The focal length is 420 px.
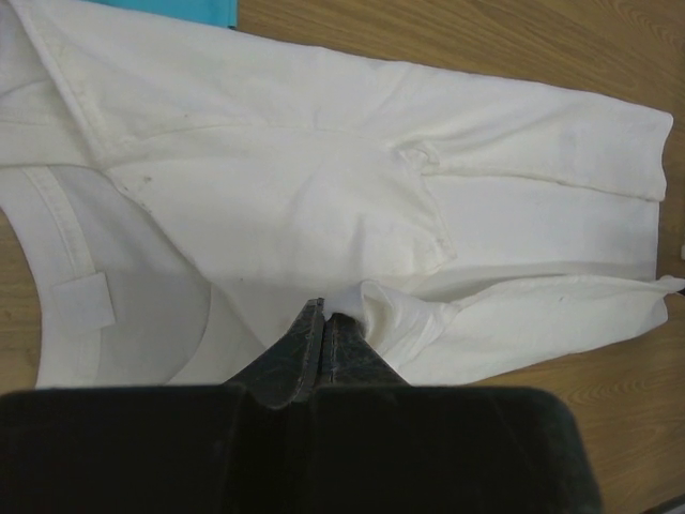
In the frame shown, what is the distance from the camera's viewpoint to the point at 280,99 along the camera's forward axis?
0.929 ft

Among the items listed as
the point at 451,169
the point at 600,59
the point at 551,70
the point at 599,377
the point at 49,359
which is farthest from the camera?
the point at 599,377

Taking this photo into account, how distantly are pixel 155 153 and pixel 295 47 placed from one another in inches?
4.63

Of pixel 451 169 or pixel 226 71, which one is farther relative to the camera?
pixel 451 169

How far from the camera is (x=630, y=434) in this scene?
556mm

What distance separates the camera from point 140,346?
25.0cm

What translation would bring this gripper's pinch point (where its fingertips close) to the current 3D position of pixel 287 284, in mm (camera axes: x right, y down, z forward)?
(-34, -2, 142)

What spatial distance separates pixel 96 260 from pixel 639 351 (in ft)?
2.060

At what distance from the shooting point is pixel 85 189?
23.2 centimetres

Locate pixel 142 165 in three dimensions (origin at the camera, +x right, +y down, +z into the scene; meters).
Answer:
(-0.120, -0.058, 0.246)

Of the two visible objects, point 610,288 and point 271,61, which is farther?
point 610,288

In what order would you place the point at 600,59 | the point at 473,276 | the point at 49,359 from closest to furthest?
the point at 49,359 < the point at 473,276 < the point at 600,59

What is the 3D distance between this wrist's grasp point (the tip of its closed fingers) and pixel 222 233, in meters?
0.141

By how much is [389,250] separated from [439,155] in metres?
0.089

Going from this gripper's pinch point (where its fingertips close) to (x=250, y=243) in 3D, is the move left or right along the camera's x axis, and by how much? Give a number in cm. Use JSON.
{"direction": "left", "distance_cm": 5.6}

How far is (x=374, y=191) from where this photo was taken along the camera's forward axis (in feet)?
1.046

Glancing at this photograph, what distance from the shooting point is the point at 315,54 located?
0.289 metres

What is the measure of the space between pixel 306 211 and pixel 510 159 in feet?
0.693

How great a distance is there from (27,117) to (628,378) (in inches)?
26.23

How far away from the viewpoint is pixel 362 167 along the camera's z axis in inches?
12.43

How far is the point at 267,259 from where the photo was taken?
28.2 cm

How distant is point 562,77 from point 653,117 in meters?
0.169

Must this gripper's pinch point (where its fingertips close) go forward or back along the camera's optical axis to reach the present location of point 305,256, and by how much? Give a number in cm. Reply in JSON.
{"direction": "forward", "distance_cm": 14.7}

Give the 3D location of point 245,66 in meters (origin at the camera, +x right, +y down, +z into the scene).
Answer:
(-0.064, -0.126, 0.267)

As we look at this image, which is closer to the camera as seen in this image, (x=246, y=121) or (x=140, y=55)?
(x=140, y=55)

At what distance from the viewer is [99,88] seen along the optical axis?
231 mm

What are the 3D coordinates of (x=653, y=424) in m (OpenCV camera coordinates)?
(0.435, 0.228, 0.584)
